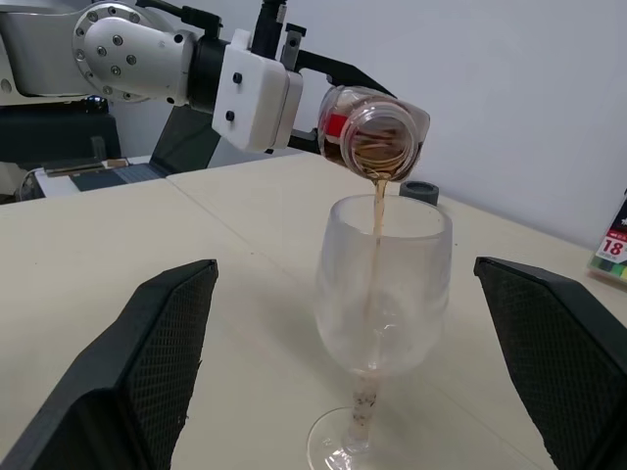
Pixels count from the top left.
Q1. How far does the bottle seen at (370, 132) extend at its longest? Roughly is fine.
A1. Looks like 6 cm.

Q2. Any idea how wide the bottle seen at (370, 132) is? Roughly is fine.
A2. It measures about 4 cm.

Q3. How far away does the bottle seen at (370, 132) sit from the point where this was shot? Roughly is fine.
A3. 19 cm or so.

